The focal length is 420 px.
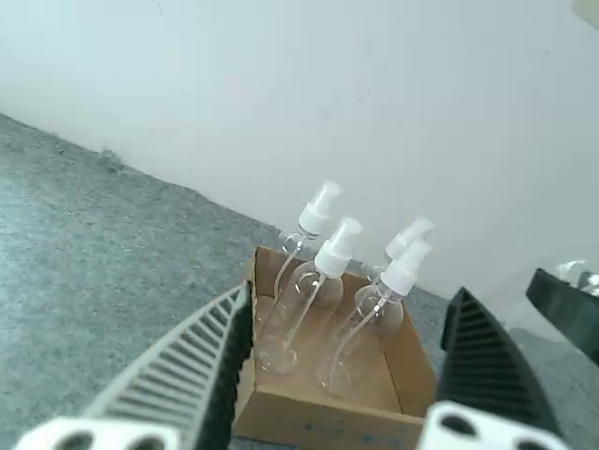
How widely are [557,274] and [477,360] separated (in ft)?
0.398

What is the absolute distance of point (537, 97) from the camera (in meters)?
0.452

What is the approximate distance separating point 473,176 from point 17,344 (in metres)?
0.469

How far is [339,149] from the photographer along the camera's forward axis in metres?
0.494

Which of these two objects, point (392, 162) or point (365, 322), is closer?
point (365, 322)

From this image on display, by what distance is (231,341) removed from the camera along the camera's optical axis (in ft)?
0.337

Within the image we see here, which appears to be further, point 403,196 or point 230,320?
point 403,196

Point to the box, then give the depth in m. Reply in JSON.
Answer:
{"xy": [318, 412], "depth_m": 0.275}

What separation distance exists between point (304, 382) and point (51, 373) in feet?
0.609

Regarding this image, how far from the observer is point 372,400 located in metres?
0.366

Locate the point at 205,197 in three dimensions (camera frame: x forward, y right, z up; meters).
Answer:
(0.531, -0.117, 0.037)

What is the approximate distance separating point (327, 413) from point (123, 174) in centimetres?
36.5

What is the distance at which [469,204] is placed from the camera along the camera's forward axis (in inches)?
20.30

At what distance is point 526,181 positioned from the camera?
1.629 feet

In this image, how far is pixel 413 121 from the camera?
47.3 cm

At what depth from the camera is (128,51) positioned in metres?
0.459

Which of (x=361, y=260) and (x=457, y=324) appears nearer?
(x=457, y=324)

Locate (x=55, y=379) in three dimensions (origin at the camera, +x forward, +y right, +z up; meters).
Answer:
(0.272, -0.156, -0.098)
